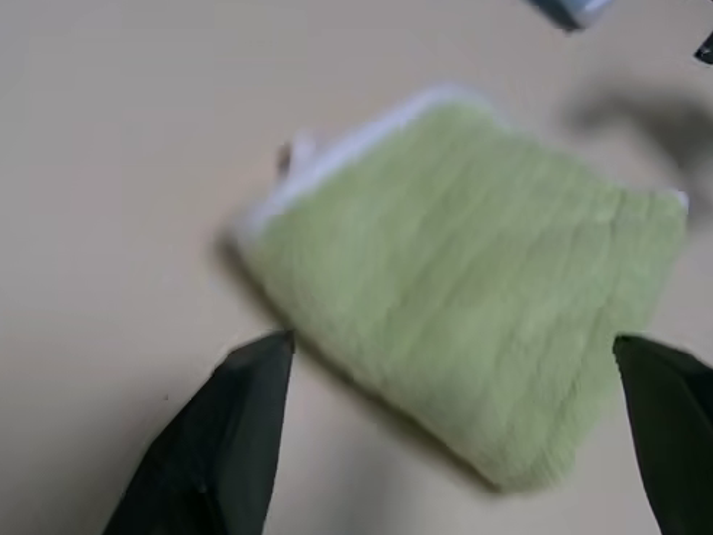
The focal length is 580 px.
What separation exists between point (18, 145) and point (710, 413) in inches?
7.05

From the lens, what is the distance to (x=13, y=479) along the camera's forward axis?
127 millimetres

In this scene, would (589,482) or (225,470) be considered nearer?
(225,470)

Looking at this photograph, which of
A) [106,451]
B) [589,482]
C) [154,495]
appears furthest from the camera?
[589,482]

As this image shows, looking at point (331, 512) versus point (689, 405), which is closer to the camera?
point (689, 405)

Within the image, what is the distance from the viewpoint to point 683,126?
14.07 inches

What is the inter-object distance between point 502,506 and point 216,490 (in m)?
0.123

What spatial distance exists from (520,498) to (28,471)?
0.442ft

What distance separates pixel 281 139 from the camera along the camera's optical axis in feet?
0.677

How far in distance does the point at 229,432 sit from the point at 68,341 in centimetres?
8.3

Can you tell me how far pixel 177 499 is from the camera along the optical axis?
72 millimetres

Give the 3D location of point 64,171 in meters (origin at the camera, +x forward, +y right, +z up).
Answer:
(0.168, -0.082, 0.027)

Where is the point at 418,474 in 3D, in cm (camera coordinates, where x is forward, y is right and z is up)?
(16.4, 1.8, -6.1)

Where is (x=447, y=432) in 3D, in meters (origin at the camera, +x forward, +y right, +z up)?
(0.172, 0.028, -0.051)

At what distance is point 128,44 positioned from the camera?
0.201 m

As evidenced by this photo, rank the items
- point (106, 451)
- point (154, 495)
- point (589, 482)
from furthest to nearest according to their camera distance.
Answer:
point (589, 482) > point (106, 451) > point (154, 495)

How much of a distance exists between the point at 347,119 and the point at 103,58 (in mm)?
85

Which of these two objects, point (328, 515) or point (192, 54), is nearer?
point (328, 515)

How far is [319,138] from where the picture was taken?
21.4 cm

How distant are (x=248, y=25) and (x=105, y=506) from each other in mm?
180

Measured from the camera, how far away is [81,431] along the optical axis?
0.446ft

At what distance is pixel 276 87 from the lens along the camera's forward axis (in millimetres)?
219

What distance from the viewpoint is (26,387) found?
0.137 m
